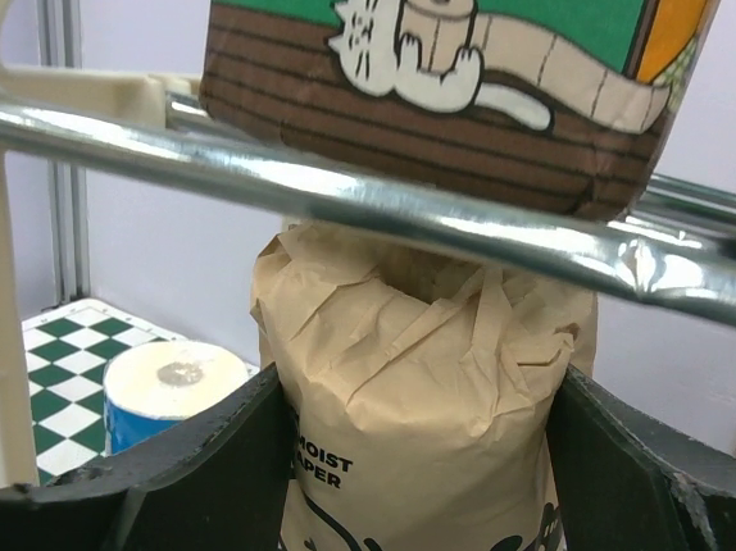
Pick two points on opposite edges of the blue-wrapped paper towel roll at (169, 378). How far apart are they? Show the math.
Physical size ~ 10.7 cm
Edge pixels: (104, 410), (226, 351)
Size in the image = sqrt((226 - 104)**2 + (410 - 351)**2) = 136 px
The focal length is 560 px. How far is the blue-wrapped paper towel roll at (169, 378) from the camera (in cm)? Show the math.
Depth = focal length * physical size / size in the image = 560 * 10.7 / 136 = 44.1 cm
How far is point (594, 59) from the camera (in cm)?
9.2
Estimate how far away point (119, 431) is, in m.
0.413
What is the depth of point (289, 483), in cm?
12.9
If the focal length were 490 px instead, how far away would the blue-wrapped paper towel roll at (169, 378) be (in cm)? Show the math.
Depth = focal length * physical size / size in the image = 490 * 10.7 / 136 = 38.6 cm
